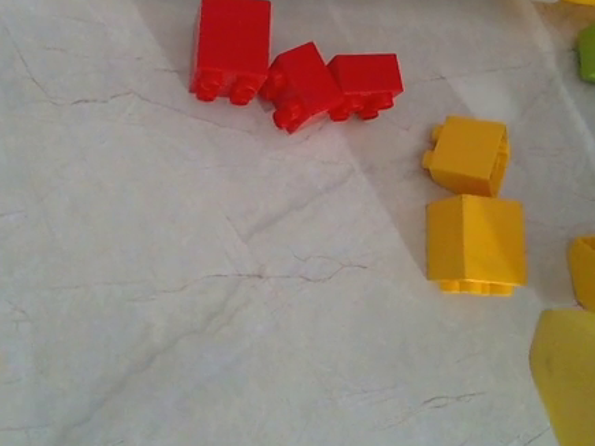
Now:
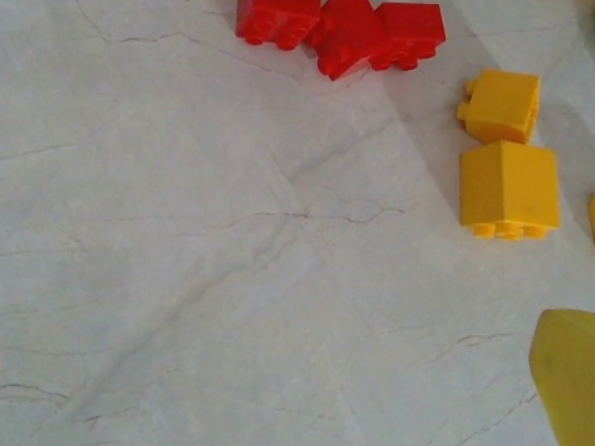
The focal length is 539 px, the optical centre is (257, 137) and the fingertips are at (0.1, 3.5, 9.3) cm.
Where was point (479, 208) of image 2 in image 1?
[443, 263]
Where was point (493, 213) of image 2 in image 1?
[455, 270]
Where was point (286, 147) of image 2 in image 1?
[240, 205]
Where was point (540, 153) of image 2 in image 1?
[505, 206]
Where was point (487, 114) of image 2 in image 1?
[450, 164]
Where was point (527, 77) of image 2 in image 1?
[492, 124]
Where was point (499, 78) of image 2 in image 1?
[464, 126]
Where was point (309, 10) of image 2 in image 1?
[257, 68]
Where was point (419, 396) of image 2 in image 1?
out of view
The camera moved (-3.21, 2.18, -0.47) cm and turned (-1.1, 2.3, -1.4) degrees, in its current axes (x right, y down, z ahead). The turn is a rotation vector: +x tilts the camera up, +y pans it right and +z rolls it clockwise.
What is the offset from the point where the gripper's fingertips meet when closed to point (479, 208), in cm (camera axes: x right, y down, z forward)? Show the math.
In image 1: (443, 263)
Lens distortion: small
Without the rotation = (443, 263) rotated by (1.1, -2.3, 1.4) degrees = (415, 255)
Disparity in x = 415 − 479 = -64 px
Pixels from centre = 415 − 257 = 158 px
Depth = (focal length × move right − pixels from centre × move ahead) / disparity = (539 × (-3.21) − 158 × (-0.47)) / (-64) = (-1730.19 − (-74.26)) / (-64) = -1655.93 / (-64) = 25.9 cm
Right of the camera = (x − centre x) × depth / focal length = (479 − 257) × 25.9 / 539 = 10.7 cm
Down from the camera = (y − centre y) × depth / focal length = (208 − 137) × 25.9 / 539 = 3.4 cm
From the fingertips = (right, down, depth) − fingertips = (10.7, 3.4, 25.9) − (0.1, 3.5, 9.3) = (10.6, -0.1, 16.6) cm
Between the fingers? no
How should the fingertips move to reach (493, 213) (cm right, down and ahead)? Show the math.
In image 1: (455, 270)
Lens distortion: small
Without the rotation = (455, 270) rotated by (1.1, -2.3, 1.4) degrees = (427, 262)
Disparity in x = 427 − 493 = -66 px
Pixels from centre = 427 − 257 = 170 px
Depth = (focal length × move right − pixels from centre × move ahead) / disparity = (539 × (-3.21) − 170 × (-0.47)) / (-66) = (-1730.19 − (-79.9)) / (-66) = -1650.29 / (-66) = 25.0 cm
Right of the camera = (x − centre x) × depth / focal length = (493 − 257) × 25.0 / 539 = 10.9 cm
Down from the camera = (y − centre y) × depth / focal length = (213 − 137) × 25.0 / 539 = 3.5 cm
From the fingertips = (right, down, depth) − fingertips = (10.9, 3.5, 25.0) − (0.1, 3.5, 9.3) = (10.8, 0.0, 15.7) cm
Between the fingers? no
